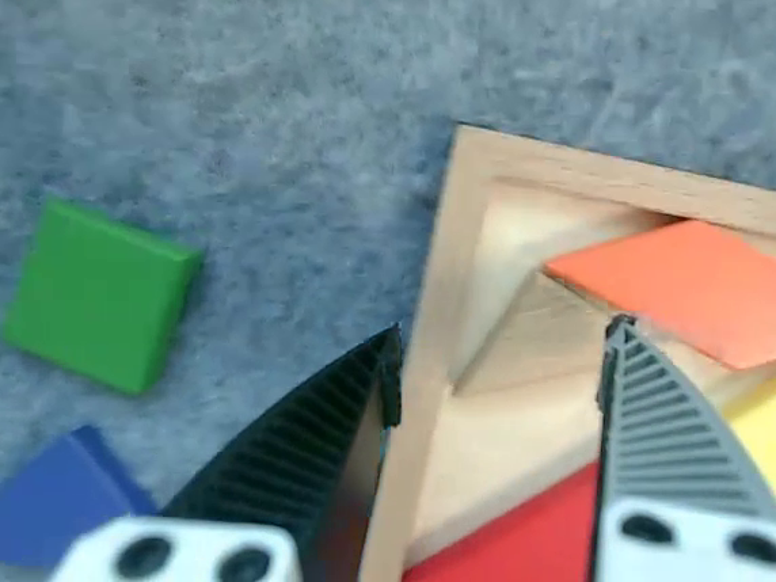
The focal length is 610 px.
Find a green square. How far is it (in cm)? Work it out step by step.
Position in the image: (99, 312)
Opposite edges: (72, 370), (127, 224)
Size in the image = √((127 − 72)² + (370 − 224)²) = 156 px
Real size ≈ 3.6 cm
Depth = focal length × real size ÷ size in the image = 610 × 3.6 ÷ 156 = 14.1 cm
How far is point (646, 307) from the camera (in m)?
0.134
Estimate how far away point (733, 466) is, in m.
0.086
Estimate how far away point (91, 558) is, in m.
0.070
